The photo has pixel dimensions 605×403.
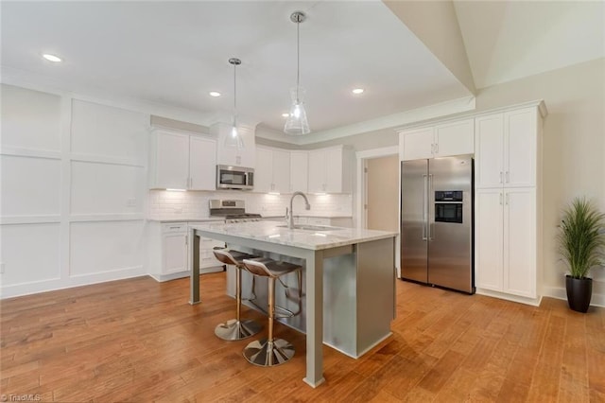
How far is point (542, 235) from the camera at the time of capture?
360cm

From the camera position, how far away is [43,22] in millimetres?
2521

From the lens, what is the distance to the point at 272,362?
83.8 inches

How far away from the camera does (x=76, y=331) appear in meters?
2.62

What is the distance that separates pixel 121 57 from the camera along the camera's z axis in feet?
10.2

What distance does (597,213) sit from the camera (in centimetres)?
330

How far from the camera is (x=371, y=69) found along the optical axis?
3.30 meters

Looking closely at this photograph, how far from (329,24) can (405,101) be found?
90.5 inches

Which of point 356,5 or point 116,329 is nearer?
point 356,5

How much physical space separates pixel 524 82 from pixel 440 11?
1.75 m

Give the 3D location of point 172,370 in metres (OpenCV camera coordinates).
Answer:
(-0.95, 1.23, 2.04)

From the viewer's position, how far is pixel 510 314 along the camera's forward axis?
3.06 metres

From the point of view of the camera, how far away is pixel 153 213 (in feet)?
15.4

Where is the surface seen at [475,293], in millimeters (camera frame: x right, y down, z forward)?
(2309, 1234, 3744)

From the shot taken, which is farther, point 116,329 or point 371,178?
point 371,178

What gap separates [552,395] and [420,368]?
0.78 meters

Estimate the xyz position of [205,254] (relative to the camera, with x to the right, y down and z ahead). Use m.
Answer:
(-1.64, 0.89, 4.73)

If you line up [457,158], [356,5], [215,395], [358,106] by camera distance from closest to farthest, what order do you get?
[215,395], [356,5], [457,158], [358,106]

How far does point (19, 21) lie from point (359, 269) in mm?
3709

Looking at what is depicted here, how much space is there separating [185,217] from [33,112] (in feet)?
8.04

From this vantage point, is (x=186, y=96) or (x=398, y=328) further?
(x=186, y=96)

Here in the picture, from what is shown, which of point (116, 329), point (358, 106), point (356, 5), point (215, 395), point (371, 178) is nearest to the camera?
point (215, 395)

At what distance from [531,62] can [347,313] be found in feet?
13.3
